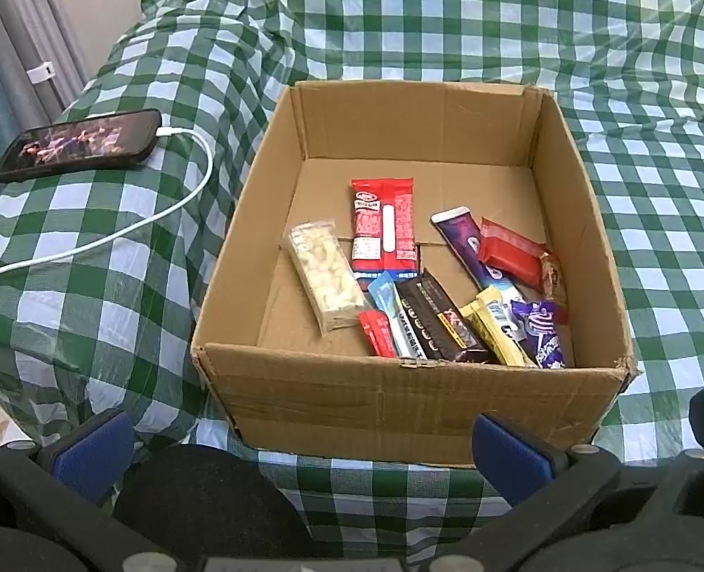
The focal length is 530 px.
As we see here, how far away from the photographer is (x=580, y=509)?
0.073 m

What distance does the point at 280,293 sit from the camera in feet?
1.507

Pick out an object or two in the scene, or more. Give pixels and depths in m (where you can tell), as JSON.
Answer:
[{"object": "open cardboard box", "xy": [413, 402], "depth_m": 0.317}, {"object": "phone", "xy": [79, 146], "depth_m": 0.403}, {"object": "white cable", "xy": [143, 224]}]

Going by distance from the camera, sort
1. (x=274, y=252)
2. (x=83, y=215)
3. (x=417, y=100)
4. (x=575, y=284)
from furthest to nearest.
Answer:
(x=417, y=100), (x=274, y=252), (x=575, y=284), (x=83, y=215)

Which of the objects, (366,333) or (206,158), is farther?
(206,158)

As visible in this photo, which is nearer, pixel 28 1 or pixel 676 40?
pixel 676 40

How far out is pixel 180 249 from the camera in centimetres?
41.6

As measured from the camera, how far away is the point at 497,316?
0.398m

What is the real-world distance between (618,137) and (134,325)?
2.049ft

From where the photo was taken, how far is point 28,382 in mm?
311

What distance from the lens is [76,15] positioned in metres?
0.894

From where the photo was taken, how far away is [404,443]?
0.360 metres

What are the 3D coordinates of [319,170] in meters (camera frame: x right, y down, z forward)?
(-0.035, -0.127, 0.567)

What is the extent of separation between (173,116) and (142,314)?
224mm

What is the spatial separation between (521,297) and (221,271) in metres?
0.244

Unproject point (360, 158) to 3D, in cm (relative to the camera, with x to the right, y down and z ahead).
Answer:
(1.1, -14.3, 57.6)

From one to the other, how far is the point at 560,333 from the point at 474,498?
0.149 m

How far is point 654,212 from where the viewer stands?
1.743 ft
